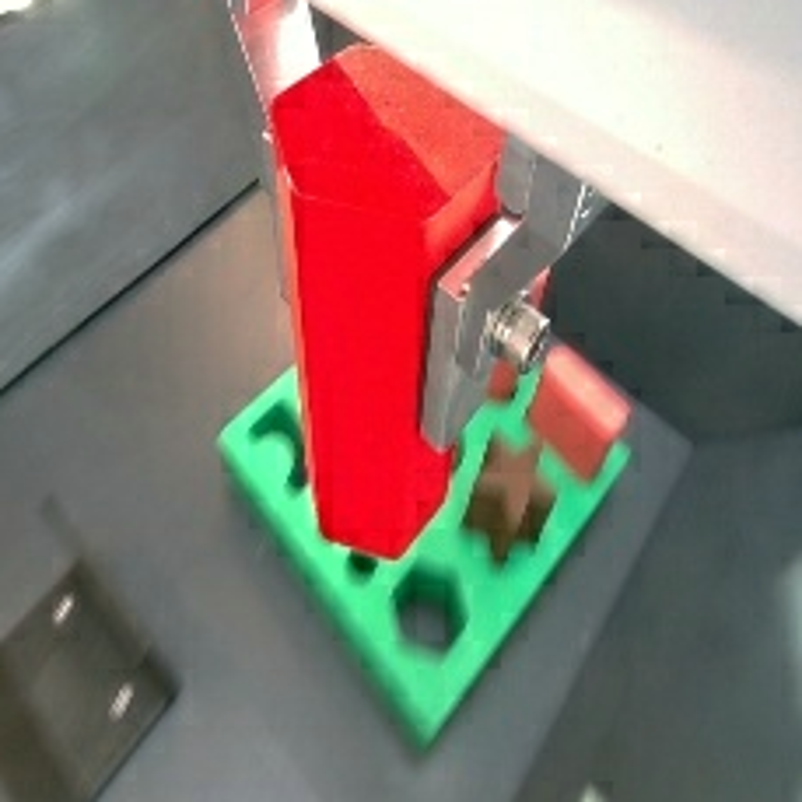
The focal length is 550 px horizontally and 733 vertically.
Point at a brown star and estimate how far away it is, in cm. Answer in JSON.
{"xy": [509, 502], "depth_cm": 34.8}
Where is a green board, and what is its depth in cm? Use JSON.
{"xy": [450, 572], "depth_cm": 38.5}
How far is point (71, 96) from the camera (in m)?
0.54
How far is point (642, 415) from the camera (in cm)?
50.1
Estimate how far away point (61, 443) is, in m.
0.49
